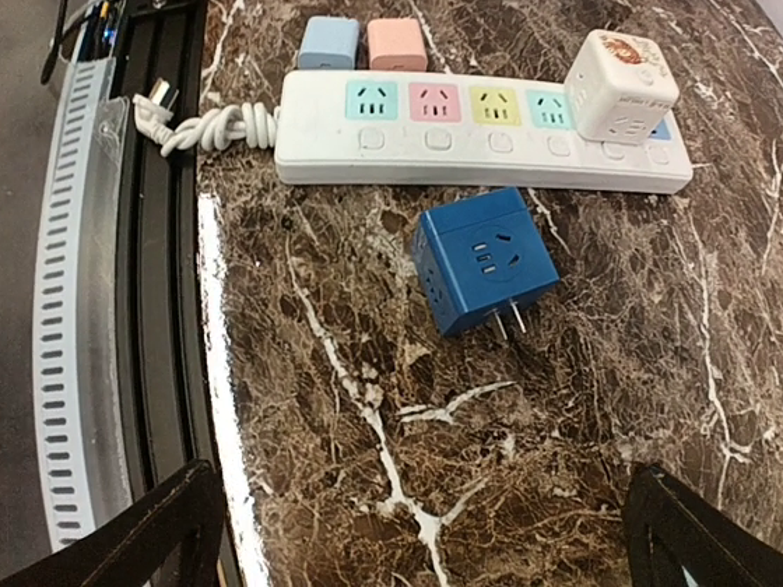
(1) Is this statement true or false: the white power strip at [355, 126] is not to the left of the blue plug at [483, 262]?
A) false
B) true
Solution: A
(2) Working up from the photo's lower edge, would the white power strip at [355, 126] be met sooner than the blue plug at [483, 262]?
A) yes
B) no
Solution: B
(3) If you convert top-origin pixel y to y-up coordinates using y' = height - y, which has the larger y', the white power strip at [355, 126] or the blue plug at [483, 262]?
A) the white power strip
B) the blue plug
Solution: A
